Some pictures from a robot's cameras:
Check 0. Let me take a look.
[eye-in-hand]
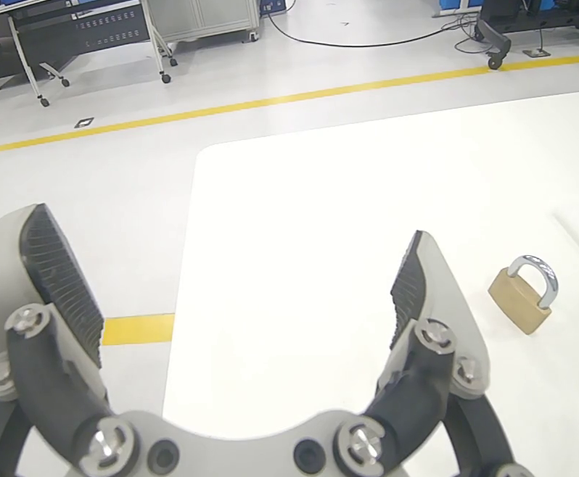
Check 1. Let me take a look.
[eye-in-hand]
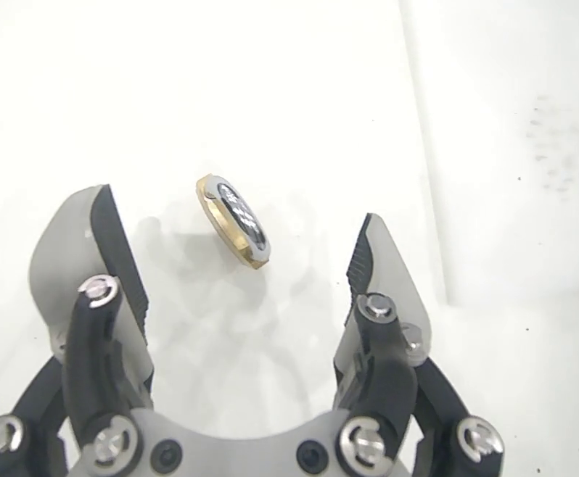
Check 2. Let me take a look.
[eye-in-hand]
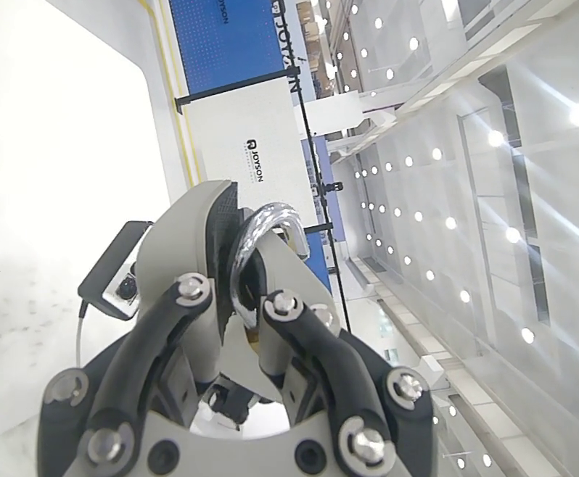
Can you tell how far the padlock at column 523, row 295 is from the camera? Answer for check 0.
roughly 28.4 centimetres
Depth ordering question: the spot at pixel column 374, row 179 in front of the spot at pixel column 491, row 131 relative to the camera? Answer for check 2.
nope
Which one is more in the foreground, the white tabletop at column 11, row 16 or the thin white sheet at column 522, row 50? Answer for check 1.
the white tabletop
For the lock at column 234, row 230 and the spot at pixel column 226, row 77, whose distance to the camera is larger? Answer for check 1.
the spot at pixel column 226, row 77
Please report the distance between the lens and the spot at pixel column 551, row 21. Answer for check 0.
roughly 201.4 centimetres
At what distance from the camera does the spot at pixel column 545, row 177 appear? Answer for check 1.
roughly 21.9 centimetres
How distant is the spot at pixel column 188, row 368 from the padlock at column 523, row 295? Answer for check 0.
roughly 27.3 centimetres
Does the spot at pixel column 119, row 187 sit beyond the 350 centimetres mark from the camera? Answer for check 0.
nope
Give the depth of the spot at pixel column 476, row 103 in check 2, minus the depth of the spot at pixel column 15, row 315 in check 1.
488.6 centimetres
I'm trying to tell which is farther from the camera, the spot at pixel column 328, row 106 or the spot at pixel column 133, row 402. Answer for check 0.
the spot at pixel column 328, row 106
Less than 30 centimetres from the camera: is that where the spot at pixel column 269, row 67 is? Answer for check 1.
yep
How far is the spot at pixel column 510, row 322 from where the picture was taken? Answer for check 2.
roughly 538.5 centimetres
